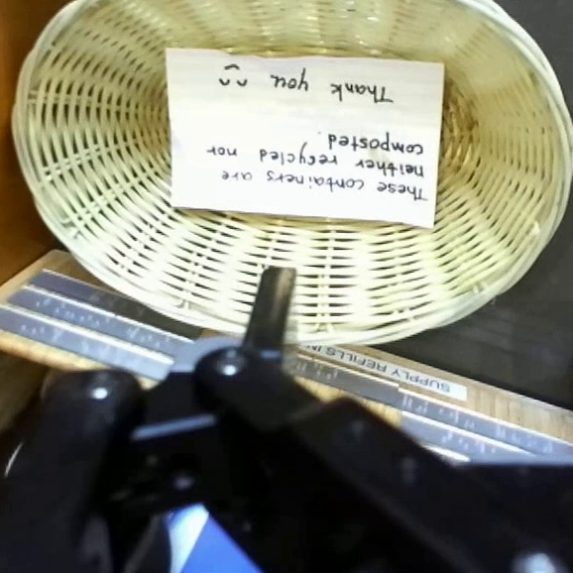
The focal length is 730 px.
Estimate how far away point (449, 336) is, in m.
0.37
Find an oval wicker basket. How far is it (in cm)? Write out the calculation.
Position in the image: (265, 1)
Opposite edges: (16, 101), (569, 183)
Size in pixels = √((569 − 16)² + (183 − 101)²) = 559 px
Real size ≈ 23.1 cm
Depth = focal length × real size ÷ size in pixels = 730 × 23.1 ÷ 559 = 30.2 cm
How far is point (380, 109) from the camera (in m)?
0.32
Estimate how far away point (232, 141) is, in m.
0.34
